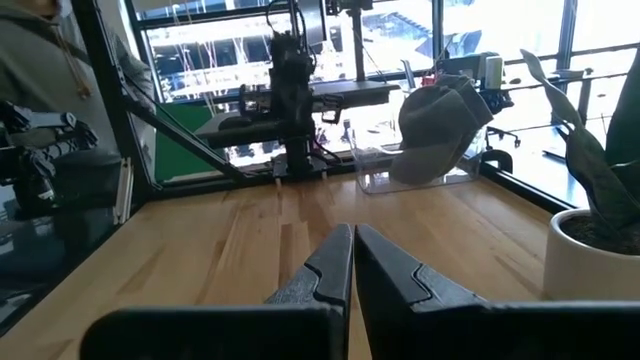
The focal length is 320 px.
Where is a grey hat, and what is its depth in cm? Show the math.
Position in the image: (445, 113)
Edge pixels: (393, 178), (470, 81)
Apparent span = √((470 − 393)² + (178 − 81)²) = 124 px
Real span ≈ 22.8 cm
Distance = focal length × real span / apparent span = 320 × 22.8 / 124 = 58.8 cm
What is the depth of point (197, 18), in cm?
359.2
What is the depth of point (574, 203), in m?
0.472
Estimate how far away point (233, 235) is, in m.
0.543
